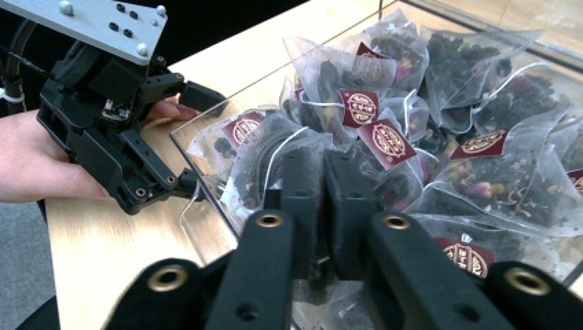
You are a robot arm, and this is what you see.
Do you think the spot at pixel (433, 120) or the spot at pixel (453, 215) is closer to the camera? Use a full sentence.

From the camera's viewpoint, the closer of the spot at pixel (433, 120) and the spot at pixel (453, 215) is the spot at pixel (453, 215).

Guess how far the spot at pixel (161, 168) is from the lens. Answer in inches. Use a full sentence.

The range from the camera to the spot at pixel (161, 168) is 7.6 inches.

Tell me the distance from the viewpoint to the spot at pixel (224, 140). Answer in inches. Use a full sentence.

As far as I can tell, the spot at pixel (224, 140) is 5.8 inches from the camera.

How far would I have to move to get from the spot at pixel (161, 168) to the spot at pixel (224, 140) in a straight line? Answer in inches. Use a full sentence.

Measured in 3D, the distance from the spot at pixel (161, 168) to the spot at pixel (224, 140) is 2.7 inches.

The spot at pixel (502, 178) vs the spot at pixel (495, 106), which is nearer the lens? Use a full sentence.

The spot at pixel (502, 178) and the spot at pixel (495, 106) differ in depth, and the closer of them is the spot at pixel (502, 178).

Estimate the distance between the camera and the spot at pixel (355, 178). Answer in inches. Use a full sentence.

From the viewpoint of this photo, the spot at pixel (355, 178) is 3.5 inches away.

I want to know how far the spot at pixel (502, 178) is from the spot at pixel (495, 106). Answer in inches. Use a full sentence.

The 3D distance between the spot at pixel (502, 178) and the spot at pixel (495, 106) comes to 1.9 inches.

